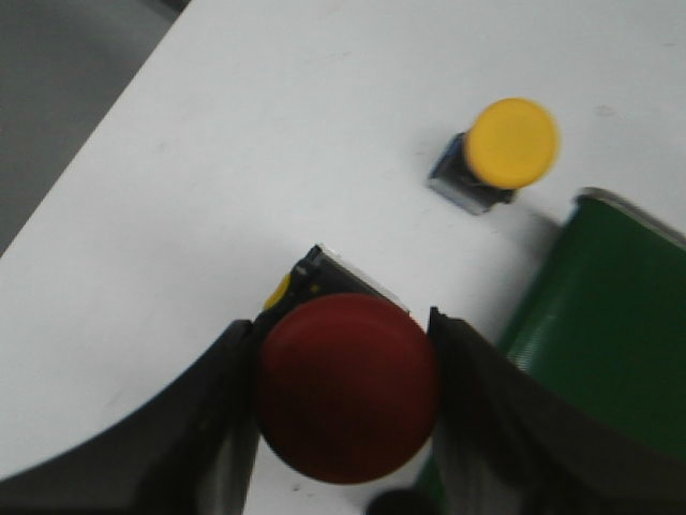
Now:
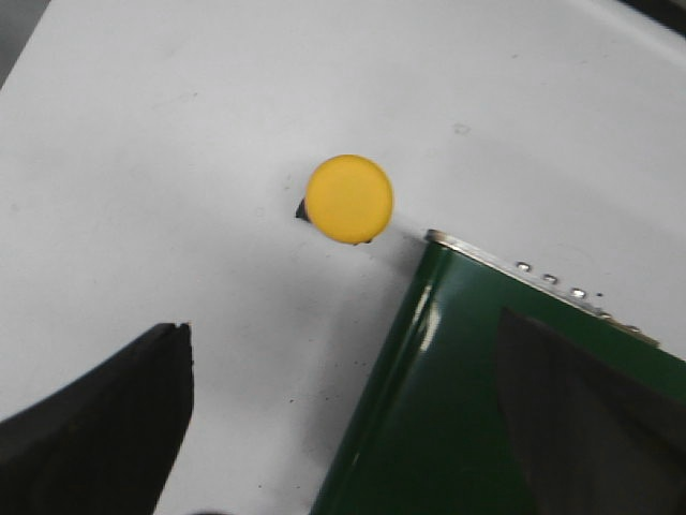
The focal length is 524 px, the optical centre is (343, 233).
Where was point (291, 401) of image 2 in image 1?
hidden
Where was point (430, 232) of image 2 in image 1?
[585, 190]
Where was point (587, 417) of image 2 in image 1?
on the gripper
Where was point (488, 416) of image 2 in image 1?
[637, 386]
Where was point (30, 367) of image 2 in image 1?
[152, 296]
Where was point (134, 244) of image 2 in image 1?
[266, 189]
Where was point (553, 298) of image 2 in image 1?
out of view
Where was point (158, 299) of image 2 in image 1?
[282, 246]
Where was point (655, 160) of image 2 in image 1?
out of view
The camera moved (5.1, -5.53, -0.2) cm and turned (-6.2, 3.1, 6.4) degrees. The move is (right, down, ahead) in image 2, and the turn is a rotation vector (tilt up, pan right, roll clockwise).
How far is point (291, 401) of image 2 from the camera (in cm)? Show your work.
Match in image 1: hidden, so can't triangulate
Depth ≈ 29.0 cm
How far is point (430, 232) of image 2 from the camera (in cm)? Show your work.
Match in image 1: (585, 190)
Lens distortion: small
Without the rotation = (585, 190) rotated by (6.2, -3.1, -6.4) degrees = (546, 109)
Shift in y = 109 - 232 = -123 px
Pixels from centre = 109 - 233 = -124 px
Depth = (focal length · move down - pixels from centre · move ahead) / shift = (524 · (-5.53) - (-124) · (-0.2)) / (-123) = (-2897.72 - 24.8) / (-123) = -2922.52 / (-123) = 23.8 cm
